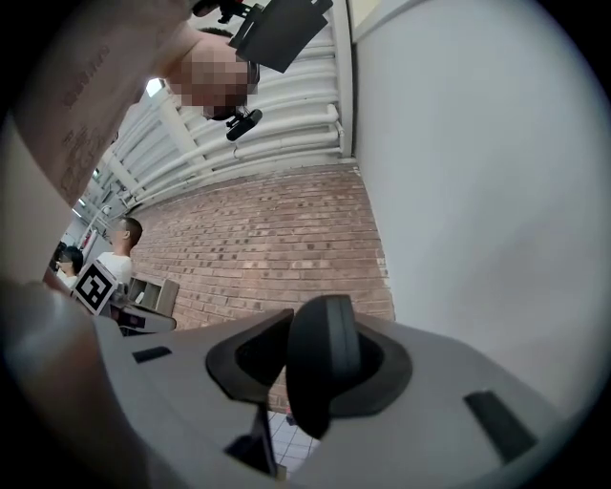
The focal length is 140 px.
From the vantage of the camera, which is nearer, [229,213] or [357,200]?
[357,200]

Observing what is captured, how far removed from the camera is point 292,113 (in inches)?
47.54

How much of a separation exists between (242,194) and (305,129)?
93.7 cm

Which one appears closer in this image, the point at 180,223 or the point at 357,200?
the point at 357,200

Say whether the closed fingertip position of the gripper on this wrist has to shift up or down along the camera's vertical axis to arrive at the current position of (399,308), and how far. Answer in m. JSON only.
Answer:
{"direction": "down", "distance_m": 0.257}

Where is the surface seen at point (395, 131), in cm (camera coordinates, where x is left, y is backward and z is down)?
(-39.3, -50.7, -50.2)

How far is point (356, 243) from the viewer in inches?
33.10

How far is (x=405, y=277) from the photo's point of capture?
0.545m

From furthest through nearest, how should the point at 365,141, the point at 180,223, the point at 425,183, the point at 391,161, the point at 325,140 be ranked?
the point at 180,223 → the point at 325,140 → the point at 365,141 → the point at 391,161 → the point at 425,183

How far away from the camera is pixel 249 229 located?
3.349ft

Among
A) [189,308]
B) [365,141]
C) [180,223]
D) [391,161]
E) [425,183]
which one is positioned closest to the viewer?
[425,183]

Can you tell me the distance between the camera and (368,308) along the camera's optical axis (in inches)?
25.39

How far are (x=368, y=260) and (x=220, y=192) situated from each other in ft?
5.232

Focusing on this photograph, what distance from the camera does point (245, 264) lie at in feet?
2.856

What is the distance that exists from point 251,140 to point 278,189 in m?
0.585

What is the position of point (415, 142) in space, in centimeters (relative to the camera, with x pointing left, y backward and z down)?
(-38.3, -39.1, -35.5)

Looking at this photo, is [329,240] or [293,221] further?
[293,221]

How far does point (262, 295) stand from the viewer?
750 mm

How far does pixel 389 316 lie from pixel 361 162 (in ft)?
3.914

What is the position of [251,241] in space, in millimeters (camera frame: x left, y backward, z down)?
(403, -963, 0)

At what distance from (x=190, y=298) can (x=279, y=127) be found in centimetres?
147.2

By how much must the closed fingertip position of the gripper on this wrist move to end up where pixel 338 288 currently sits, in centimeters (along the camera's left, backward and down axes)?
(-15.6, -61.1, 19.3)

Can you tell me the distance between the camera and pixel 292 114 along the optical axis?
121.6 cm

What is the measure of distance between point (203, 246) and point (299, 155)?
1173mm

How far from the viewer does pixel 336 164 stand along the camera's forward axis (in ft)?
4.367

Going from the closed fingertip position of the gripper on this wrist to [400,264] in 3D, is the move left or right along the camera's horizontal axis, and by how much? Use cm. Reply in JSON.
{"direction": "right", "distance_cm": 41.9}

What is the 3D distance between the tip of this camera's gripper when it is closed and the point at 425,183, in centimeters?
54.1
